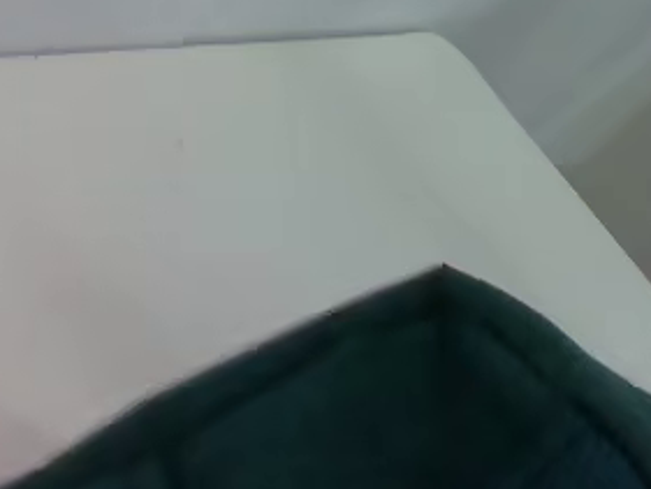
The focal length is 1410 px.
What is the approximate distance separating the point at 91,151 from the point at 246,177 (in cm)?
8.1

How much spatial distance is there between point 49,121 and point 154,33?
82 mm

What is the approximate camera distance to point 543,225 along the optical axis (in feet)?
2.521

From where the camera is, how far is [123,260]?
51.5cm

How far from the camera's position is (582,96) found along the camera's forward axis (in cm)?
133.0

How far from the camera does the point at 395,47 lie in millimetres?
783

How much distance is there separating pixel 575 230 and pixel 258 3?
252 millimetres

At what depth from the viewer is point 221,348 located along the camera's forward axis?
0.520m

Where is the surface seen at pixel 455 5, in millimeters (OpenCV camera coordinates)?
(76, -141, 823)

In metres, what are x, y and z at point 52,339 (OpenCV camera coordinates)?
(-0.087, 0.030, 0.468)

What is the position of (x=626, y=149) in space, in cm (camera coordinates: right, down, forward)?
(36.5, -11.4, 168.7)

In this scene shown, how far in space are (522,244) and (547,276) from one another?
22 millimetres

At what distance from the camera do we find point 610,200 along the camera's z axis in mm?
1711

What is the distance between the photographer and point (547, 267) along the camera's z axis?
74.0cm

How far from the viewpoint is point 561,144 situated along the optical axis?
59.70 inches

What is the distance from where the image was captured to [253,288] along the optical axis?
0.557m
